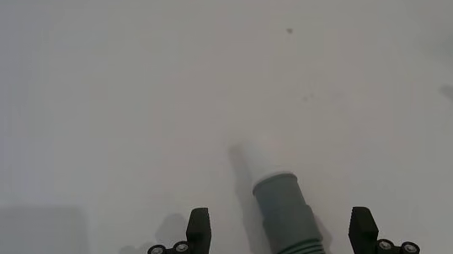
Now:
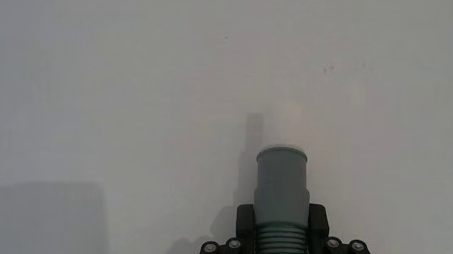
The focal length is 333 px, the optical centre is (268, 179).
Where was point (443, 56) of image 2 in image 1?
[412, 84]
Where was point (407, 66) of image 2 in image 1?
[379, 93]
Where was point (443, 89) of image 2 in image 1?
[412, 114]
